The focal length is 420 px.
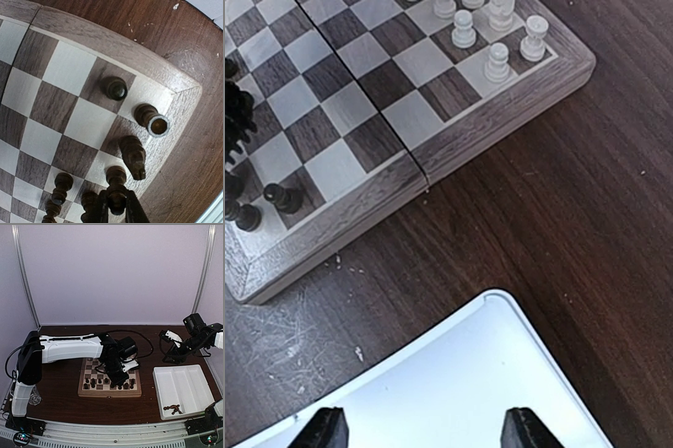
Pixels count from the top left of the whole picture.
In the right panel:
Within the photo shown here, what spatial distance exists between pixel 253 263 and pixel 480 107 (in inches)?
6.73

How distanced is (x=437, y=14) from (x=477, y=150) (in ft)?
0.334

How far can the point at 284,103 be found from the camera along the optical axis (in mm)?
258

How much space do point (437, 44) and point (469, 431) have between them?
24.9 cm

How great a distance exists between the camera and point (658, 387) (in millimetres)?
237

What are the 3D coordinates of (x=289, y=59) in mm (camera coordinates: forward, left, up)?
(265, 112, 117)

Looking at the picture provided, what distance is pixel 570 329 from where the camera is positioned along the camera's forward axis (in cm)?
24.8

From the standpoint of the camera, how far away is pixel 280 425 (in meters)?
0.201

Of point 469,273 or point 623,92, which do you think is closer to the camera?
point 469,273

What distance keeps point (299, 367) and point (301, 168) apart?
0.128 m

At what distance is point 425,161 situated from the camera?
0.803ft

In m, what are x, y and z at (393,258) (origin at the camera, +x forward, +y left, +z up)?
(0.260, 0.035, -0.022)

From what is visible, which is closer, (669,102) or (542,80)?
(542,80)

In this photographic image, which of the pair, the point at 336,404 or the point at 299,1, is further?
the point at 299,1

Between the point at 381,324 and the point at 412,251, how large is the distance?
0.164 ft

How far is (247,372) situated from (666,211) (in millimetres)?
304

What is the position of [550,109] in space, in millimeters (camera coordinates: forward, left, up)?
(277, -71, 78)

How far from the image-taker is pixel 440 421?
236 millimetres

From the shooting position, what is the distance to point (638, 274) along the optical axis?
252 millimetres

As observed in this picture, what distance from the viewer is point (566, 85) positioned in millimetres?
260

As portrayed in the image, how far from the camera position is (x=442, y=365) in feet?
0.798
